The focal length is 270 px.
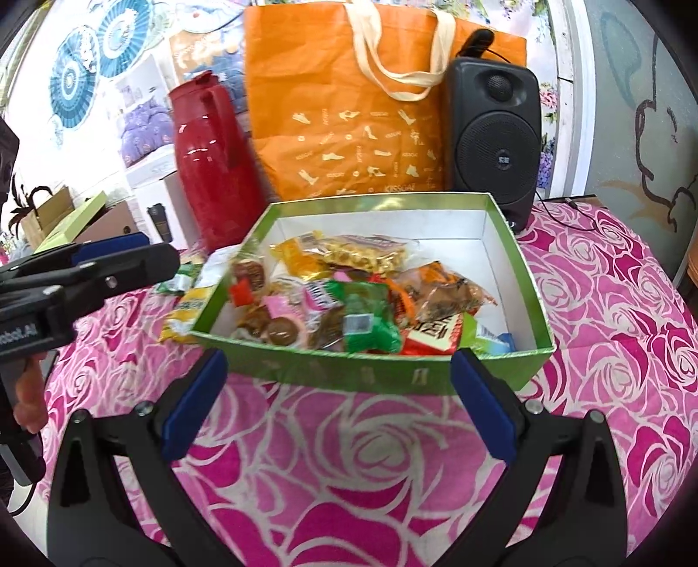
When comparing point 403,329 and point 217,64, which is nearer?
point 403,329

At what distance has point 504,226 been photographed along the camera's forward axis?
0.737 feet

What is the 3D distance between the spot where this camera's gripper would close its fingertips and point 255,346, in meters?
0.076

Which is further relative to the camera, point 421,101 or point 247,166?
point 247,166

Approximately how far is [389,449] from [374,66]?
387 mm

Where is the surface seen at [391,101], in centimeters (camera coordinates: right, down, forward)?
(7.2, -23.1, 30.0)

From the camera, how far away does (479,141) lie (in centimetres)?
24.1

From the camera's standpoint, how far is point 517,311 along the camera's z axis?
19.4 centimetres

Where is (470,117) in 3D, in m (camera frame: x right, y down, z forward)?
(0.145, -0.172, 0.229)

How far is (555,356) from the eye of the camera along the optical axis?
0.583 ft

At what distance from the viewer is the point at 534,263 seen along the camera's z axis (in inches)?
10.35

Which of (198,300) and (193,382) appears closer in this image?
(193,382)

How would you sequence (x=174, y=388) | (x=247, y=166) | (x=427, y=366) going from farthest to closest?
(x=247, y=166)
(x=427, y=366)
(x=174, y=388)

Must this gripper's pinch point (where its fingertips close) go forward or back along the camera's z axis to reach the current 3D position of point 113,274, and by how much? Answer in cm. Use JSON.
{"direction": "back", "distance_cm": 4.6}

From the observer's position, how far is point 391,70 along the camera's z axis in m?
0.271

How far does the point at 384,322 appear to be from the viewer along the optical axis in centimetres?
17.3

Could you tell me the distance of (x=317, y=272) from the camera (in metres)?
0.268

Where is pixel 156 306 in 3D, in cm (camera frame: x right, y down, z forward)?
(-26.1, 4.6, 32.3)

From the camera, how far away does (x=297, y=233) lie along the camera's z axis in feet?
1.187

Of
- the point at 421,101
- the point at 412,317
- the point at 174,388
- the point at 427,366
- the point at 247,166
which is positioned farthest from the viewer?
the point at 247,166

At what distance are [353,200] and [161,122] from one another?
16.92 inches

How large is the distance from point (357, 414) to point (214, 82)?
0.456 metres

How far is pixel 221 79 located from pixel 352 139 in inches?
10.38

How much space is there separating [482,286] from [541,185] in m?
0.318

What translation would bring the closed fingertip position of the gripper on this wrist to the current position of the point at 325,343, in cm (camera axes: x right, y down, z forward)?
(-1.0, 1.3, 6.1)

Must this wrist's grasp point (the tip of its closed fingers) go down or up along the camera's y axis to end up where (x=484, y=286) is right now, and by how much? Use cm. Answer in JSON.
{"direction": "up", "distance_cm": 2.3}

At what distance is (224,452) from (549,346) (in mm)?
253
